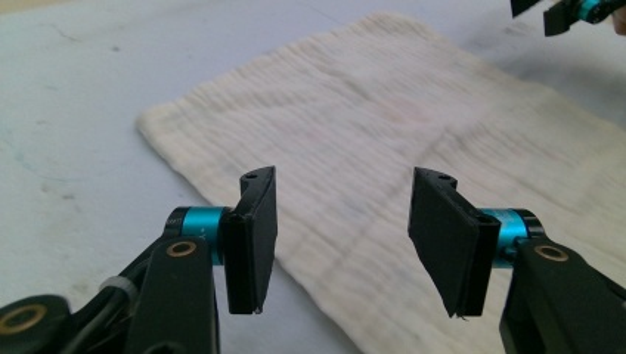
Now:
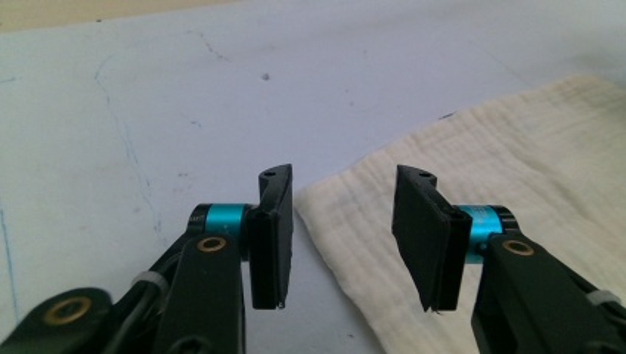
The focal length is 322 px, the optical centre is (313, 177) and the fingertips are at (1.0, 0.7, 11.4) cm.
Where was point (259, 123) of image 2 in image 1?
[111, 82]
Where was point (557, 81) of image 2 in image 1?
[359, 18]
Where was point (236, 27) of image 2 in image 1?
[87, 16]
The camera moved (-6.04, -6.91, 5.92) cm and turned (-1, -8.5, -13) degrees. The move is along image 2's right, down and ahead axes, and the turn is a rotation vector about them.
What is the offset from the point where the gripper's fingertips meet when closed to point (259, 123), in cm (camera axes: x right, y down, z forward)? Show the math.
In image 1: (111, 82)
Lens distortion: small
With the camera's turn undone = (111, 82) rotated by (1, 8.5, 13) degrees = (196, 48)
Parallax in y = 48 - 123 = -75 px
Pixels from centre = 48 - 177 = -129 px
Depth = (focal length * move down - pixels from centre * move ahead) / parallax = (322 * (-6.91) - (-129) * 5.92) / (-75) = (-2225.02 - (-763.68)) / (-75) = -1461.34 / (-75) = 19.5 cm
Right of the camera = (x - centre x) * depth / focal length = (259 - 313) * 19.5 / 322 = -3.3 cm
Down from the camera = (y - centre y) * depth / focal length = (123 - 177) * 19.5 / 322 = -3.3 cm
Offset = (right, down, depth) - fingertips = (-3.3, -3.3, 19.5) - (1.0, 0.7, 11.4) = (-4.3, -4.0, 8.1) cm
Is that point where the fingertips would close? no
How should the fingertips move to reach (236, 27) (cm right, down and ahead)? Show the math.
In image 1: (87, 16)
Lens distortion: small
With the camera's turn undone = (87, 16) rotated by (1, 8.5, 13) degrees = (188, -17)
Parallax in x = 188 - 236 = -48 px
Pixels from centre = 188 - 313 = -125 px
Depth = (focal length * move right - pixels from centre * move ahead) / parallax = (322 * (-6.04) - (-125) * 5.92) / (-48) = (-1944.88 - (-740)) / (-48) = -1204.88 / (-48) = 25.1 cm
Right of the camera ~ -6.0 cm
Down from the camera ~ -11.8 cm
Offset = (right, down, depth) - fingertips = (-6.0, -11.8, 25.1) - (1.0, 0.7, 11.4) = (-7.0, -12.5, 13.7) cm
Is that point where the fingertips would close? no
